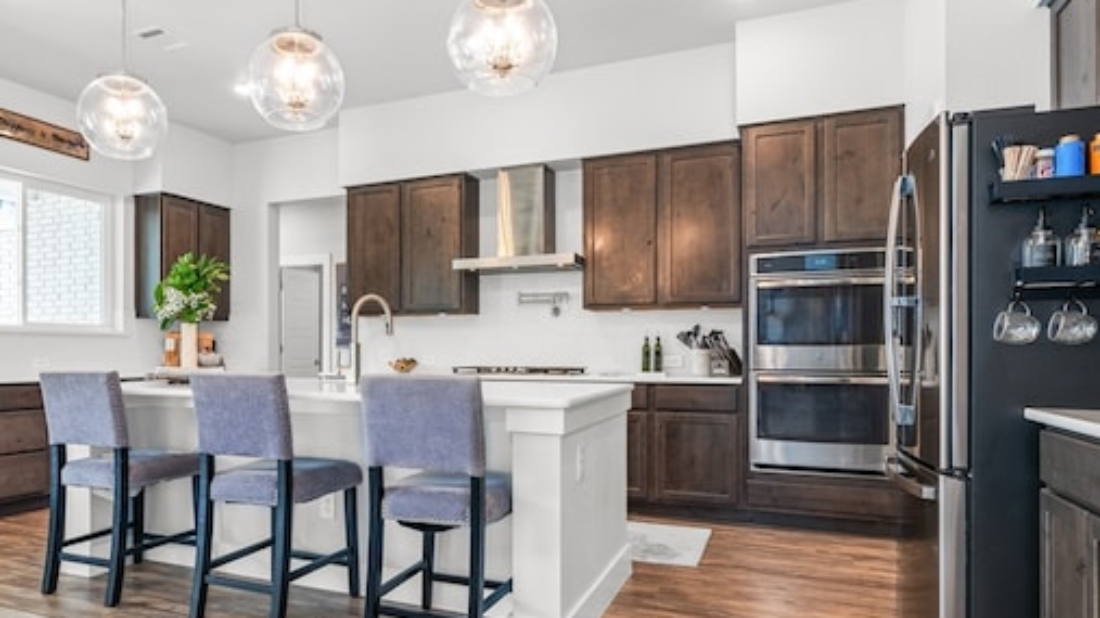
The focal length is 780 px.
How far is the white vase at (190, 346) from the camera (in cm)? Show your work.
Edges: (190, 322), (189, 369)
Actual span ≈ 28.8 cm
Span in the image = √((190 - 189)² + (369 - 322)²) = 47 px
Distance = focal length × actual span / span in the image = 780 × 28.8 / 47 = 478.0 cm
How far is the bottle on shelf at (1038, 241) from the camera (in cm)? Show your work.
Edges: (1039, 208), (1039, 268)
Actual span ≈ 16.8 cm
Span in the image = 268 - 208 = 60 px
Distance = focal length × actual span / span in the image = 780 × 16.8 / 60 = 218.4 cm
